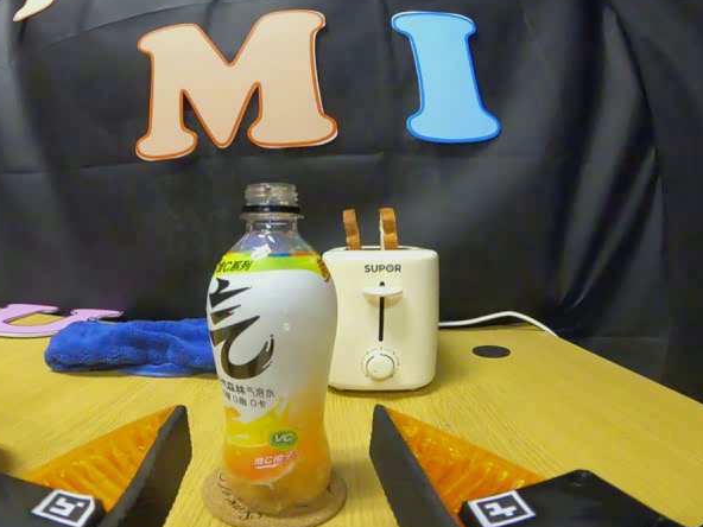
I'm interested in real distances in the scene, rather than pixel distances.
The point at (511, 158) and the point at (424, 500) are 70.8 centimeters apart.
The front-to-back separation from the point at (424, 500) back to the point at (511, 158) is 57.6 centimeters.
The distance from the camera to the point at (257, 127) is 63.7 centimeters.
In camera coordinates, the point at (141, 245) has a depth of 69.2 centimeters.
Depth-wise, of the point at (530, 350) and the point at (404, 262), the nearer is the point at (404, 262).
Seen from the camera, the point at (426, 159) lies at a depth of 67.0 centimeters.
